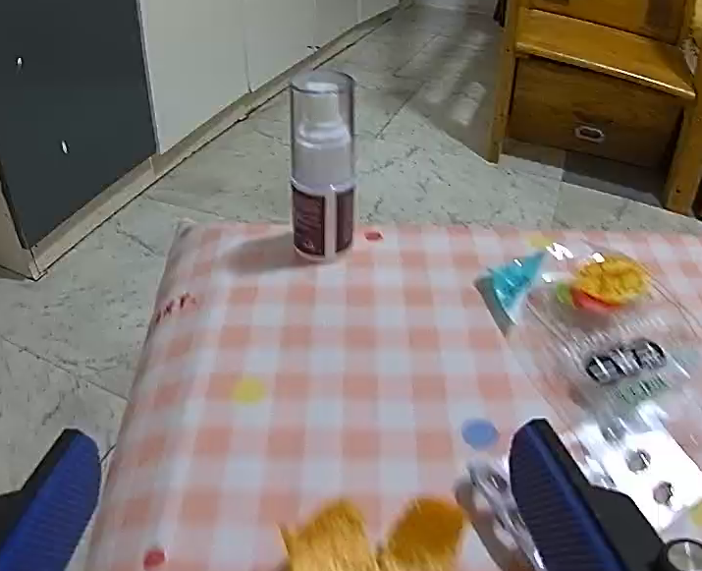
Say the depth of the spray bottle at (323, 164).
~288 millimetres
Tell me if the pink checked table at (306, 366) is beyond 100 millimetres from the camera.
yes
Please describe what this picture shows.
A bottle with a clear cap, a blister pack, and a clear plastic package stand on a pink and white checked surface, with a gripper in the foreground and cabinets and wooden furniture behind.
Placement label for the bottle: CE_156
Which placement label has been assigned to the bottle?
CE_156
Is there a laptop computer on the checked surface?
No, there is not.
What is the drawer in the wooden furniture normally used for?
Storing items
